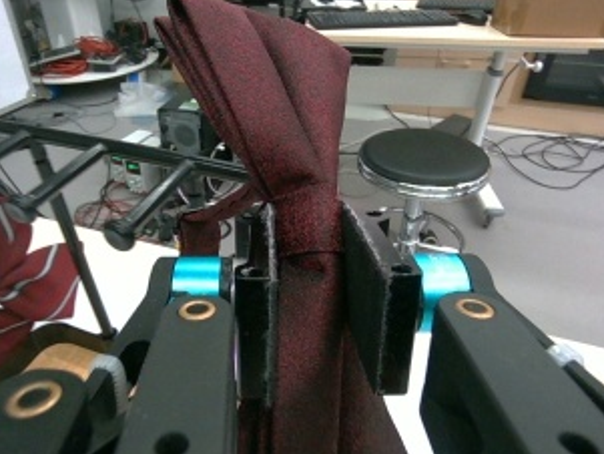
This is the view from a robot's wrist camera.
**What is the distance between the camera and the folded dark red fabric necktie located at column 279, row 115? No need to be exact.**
10 cm.

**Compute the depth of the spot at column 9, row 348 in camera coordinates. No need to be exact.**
27 cm.

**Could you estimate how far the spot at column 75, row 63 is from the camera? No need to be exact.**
233 cm.

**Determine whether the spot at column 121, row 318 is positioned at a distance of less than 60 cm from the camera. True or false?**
True.

